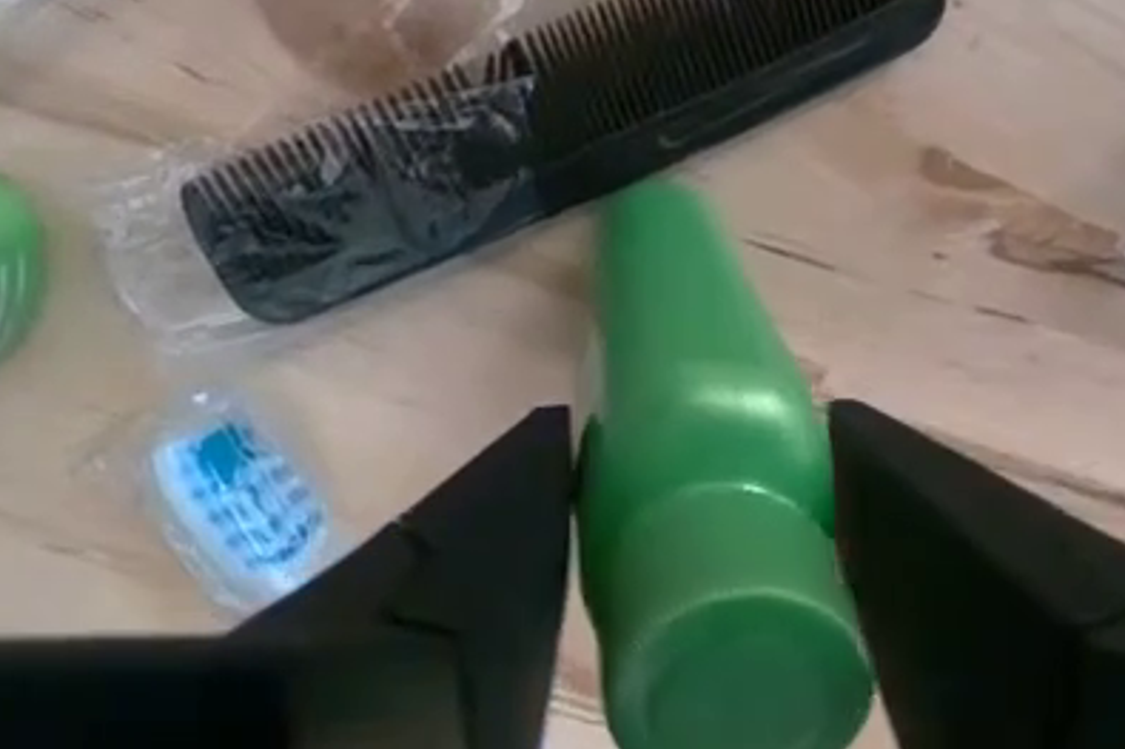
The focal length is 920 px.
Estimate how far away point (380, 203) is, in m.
0.15
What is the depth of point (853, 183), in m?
0.16
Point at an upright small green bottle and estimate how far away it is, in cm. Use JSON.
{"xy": [699, 420], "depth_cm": 8.6}
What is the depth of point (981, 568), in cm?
6.9
